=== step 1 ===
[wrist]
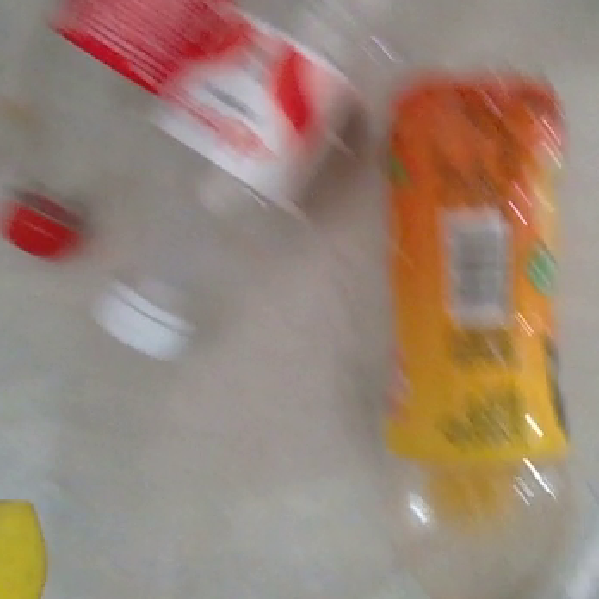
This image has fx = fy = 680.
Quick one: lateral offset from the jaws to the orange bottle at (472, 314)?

right 4.1 centimetres

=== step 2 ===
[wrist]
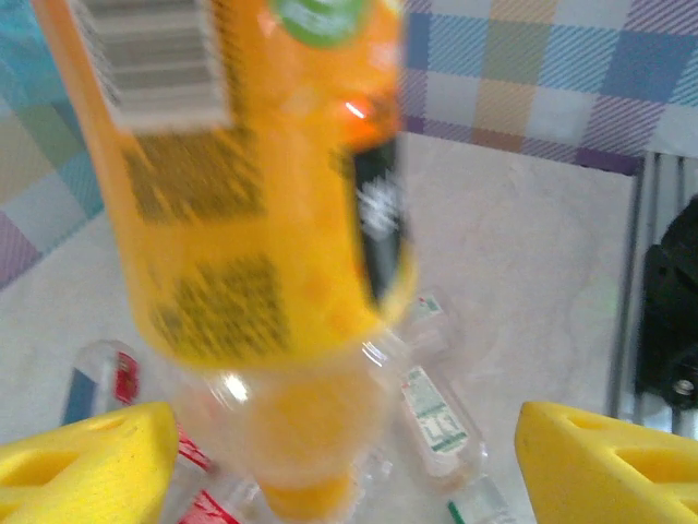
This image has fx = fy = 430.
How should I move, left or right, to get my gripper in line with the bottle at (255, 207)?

left

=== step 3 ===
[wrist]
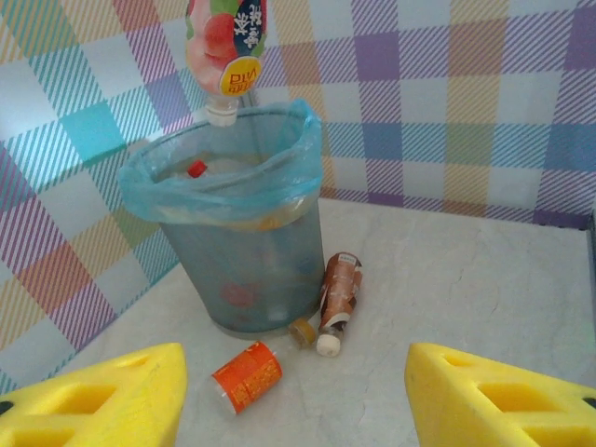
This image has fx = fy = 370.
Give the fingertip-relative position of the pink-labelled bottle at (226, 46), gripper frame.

left 5.4 centimetres, up 7.3 centimetres, forward 26.1 centimetres

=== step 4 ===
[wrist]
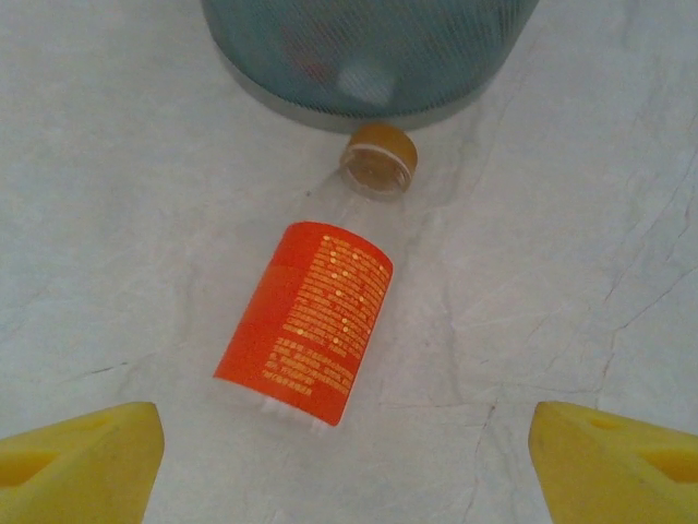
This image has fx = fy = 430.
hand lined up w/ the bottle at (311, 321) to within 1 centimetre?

no

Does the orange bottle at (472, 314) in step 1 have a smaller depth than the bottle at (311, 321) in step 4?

no

